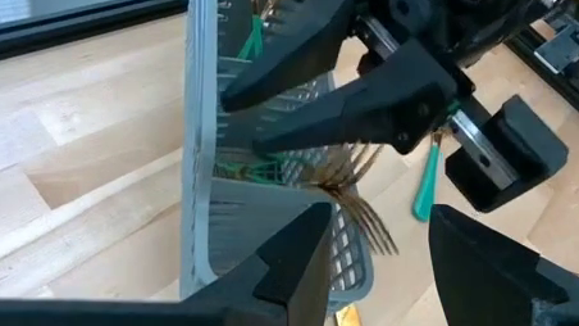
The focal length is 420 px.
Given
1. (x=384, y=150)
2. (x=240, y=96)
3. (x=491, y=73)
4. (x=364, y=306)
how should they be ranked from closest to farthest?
(x=240, y=96), (x=364, y=306), (x=384, y=150), (x=491, y=73)

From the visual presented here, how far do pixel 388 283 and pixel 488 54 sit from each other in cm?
43.3

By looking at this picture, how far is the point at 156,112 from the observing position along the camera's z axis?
38.9 cm

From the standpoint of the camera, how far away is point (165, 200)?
1.141ft

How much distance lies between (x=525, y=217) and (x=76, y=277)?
443 mm

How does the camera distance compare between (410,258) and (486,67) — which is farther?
(486,67)

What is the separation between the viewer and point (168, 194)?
13.82 inches

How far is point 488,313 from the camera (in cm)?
6.8

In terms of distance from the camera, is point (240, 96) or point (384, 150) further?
point (384, 150)

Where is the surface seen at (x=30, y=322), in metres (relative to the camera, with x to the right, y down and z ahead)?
(-0.022, 0.013, 0.038)

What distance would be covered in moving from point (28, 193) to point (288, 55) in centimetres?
24.8

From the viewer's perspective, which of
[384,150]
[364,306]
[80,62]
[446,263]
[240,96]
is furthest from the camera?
[384,150]

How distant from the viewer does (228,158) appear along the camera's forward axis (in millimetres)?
360

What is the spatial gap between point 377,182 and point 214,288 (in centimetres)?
36.5

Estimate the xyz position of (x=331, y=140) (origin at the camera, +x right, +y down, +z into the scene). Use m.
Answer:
(0.018, -0.010, 0.175)

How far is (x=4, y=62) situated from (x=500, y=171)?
15.64 inches

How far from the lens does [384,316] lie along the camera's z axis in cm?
34.4

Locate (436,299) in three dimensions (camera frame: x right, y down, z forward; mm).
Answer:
(132, 123, 365)

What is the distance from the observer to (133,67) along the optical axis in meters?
0.407

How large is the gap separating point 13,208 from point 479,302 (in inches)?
13.10

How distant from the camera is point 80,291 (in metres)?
0.297

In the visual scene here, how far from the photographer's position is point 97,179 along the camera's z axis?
34.2 cm

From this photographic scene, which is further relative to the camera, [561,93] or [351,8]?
[561,93]
